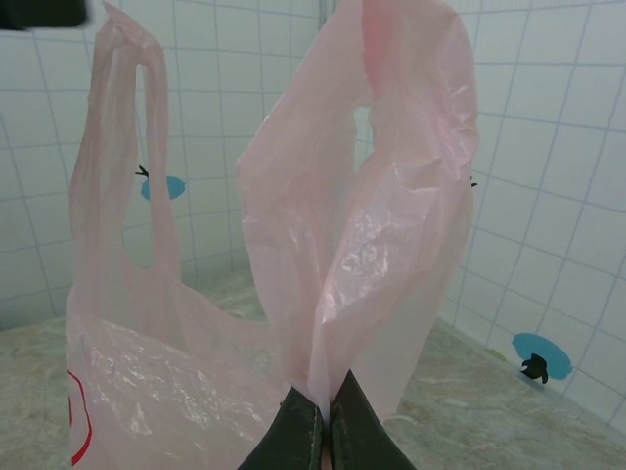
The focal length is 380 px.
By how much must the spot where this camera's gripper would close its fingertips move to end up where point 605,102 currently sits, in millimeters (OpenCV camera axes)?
(356, -199, 373)

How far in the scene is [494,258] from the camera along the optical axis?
63.0 cm

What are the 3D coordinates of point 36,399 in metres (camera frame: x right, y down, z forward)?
(-0.370, 0.217, 0.500)

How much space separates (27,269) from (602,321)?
0.91m

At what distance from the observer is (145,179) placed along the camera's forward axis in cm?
72.5

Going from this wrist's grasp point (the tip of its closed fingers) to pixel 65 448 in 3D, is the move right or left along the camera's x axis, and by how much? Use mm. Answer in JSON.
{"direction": "left", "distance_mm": 294}

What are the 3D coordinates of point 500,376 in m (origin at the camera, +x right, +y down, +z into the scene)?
(0.282, 0.216, 0.584)

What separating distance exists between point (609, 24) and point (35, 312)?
0.98 metres

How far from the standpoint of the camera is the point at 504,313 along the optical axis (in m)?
0.63

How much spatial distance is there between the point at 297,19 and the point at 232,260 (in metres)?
0.54

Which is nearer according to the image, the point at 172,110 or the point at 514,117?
the point at 514,117

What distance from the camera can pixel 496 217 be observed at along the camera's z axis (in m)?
0.61

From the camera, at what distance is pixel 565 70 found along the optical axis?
0.50 m

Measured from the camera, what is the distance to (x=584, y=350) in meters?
0.54

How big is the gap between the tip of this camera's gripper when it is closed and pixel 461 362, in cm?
58.9

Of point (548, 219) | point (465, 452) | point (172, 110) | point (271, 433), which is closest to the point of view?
point (271, 433)

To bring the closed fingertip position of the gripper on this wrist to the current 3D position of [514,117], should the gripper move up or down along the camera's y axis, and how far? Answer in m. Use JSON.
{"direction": "up", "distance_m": 0.210}

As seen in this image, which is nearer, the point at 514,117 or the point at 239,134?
the point at 514,117

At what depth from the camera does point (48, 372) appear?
545 millimetres

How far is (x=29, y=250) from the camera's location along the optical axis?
0.65 metres

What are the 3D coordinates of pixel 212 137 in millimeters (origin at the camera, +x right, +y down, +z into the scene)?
(-210, -198, 772)

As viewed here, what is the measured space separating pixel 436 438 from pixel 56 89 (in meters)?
0.75

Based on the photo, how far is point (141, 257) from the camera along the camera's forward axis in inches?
30.34

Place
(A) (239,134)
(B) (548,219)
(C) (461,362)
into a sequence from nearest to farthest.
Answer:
(B) (548,219) < (C) (461,362) < (A) (239,134)

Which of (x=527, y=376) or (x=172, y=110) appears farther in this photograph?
(x=172, y=110)

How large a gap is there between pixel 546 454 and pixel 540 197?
33.9 cm

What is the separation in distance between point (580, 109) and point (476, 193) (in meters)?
0.19
